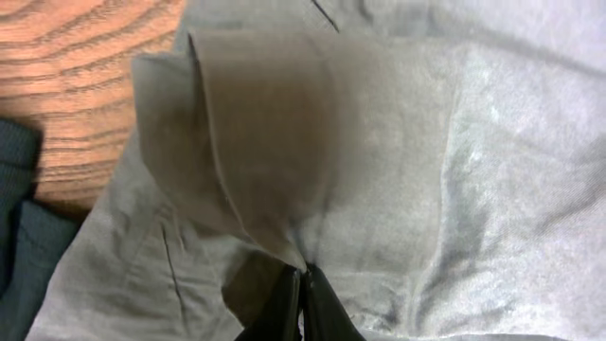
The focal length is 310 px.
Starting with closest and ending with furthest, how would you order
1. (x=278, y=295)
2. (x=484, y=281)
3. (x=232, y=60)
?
(x=278, y=295) < (x=232, y=60) < (x=484, y=281)

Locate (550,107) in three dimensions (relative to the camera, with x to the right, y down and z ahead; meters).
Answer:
(0.103, -0.027, 0.127)

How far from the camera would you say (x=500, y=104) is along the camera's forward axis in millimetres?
127

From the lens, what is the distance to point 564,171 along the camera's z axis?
0.132 metres

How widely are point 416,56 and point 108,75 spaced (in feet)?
0.395

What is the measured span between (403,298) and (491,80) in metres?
0.101

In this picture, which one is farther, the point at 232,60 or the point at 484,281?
the point at 484,281

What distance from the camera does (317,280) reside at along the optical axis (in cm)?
8.0

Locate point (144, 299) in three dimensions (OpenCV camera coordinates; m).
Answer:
(-0.070, 0.056, 0.133)

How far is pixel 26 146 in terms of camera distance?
0.114 metres

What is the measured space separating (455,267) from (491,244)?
19mm

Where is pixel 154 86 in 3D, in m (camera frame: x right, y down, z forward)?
(-0.058, -0.033, 0.120)

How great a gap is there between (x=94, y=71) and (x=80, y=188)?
0.047 m

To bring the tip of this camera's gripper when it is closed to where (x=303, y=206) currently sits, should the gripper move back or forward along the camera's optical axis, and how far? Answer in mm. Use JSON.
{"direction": "forward", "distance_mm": 36}

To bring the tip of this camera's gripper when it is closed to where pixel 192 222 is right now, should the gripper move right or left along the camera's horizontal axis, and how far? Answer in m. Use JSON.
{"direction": "left", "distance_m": 0.046}

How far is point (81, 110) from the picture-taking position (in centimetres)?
11.9

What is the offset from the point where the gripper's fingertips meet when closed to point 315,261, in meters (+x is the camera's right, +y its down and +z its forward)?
(0.006, 0.006, 0.039)

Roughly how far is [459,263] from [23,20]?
0.201 m

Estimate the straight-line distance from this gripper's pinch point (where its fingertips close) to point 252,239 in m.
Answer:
0.042

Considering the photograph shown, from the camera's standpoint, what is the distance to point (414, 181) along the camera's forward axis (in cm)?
13.0

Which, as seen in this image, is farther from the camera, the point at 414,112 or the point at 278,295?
the point at 414,112

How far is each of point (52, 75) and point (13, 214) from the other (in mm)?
55

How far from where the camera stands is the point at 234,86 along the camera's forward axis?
12.1 cm

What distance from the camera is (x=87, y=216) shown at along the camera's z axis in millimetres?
124

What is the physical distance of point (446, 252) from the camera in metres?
0.136

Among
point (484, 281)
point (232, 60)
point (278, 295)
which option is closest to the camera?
point (278, 295)
